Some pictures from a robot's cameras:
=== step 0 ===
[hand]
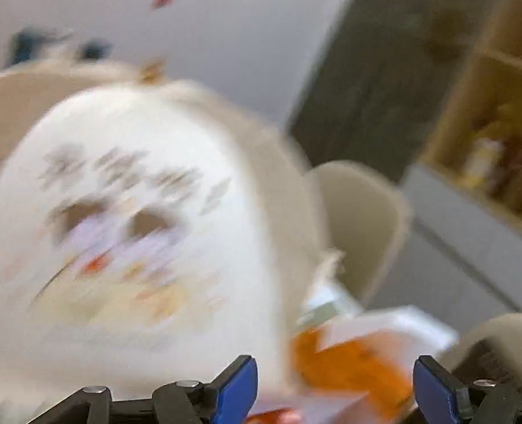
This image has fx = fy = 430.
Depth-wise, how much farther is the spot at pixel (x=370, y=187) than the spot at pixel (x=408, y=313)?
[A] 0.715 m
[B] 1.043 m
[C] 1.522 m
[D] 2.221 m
[A] 0.715 m
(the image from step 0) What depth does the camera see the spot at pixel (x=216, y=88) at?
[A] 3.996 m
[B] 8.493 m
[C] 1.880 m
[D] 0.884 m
[C] 1.880 m
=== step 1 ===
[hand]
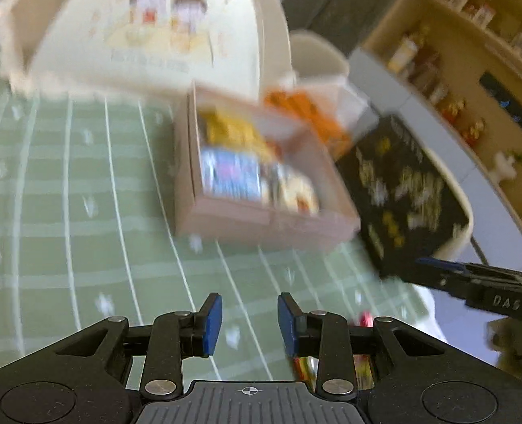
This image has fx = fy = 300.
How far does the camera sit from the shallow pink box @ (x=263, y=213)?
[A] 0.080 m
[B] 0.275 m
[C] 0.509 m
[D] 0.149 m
[B] 0.275 m
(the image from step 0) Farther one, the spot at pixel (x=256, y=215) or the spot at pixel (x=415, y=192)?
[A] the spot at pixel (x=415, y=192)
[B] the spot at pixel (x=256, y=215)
[A] the spot at pixel (x=415, y=192)
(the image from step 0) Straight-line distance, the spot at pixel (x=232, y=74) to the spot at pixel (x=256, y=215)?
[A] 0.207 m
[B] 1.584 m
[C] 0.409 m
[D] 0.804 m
[B] 1.584 m
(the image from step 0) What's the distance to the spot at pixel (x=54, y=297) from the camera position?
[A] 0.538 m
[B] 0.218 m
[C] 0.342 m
[C] 0.342 m
